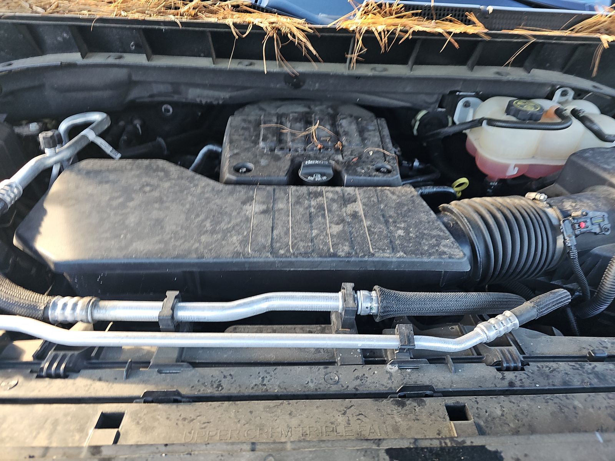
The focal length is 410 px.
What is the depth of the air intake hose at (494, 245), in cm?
62.0
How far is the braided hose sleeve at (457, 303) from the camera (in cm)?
45.7
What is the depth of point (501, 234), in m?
0.559
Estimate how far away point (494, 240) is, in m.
0.559
